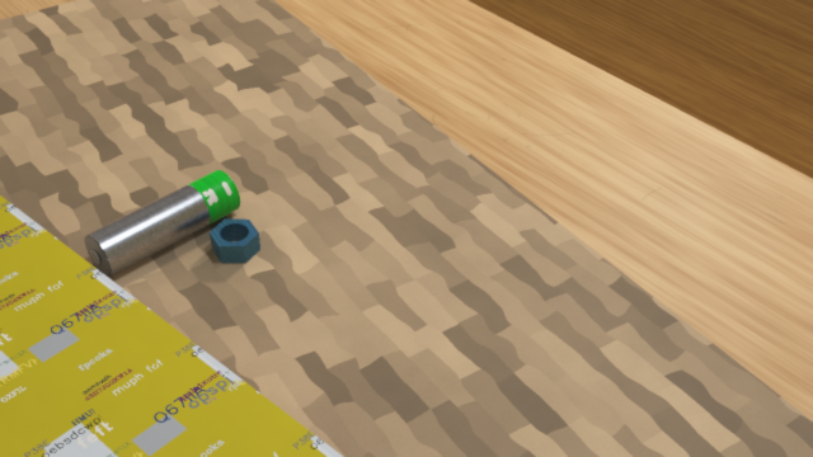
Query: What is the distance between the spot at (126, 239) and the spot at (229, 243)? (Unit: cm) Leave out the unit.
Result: 4.4
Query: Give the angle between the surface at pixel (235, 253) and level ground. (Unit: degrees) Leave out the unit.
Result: 89
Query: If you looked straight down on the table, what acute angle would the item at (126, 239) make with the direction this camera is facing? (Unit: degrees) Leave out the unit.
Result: 44
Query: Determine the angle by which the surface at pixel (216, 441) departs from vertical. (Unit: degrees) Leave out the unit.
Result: 90
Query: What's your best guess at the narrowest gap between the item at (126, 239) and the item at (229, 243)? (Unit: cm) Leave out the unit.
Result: 0.6
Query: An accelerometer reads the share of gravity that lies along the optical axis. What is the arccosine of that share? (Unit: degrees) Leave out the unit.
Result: 51
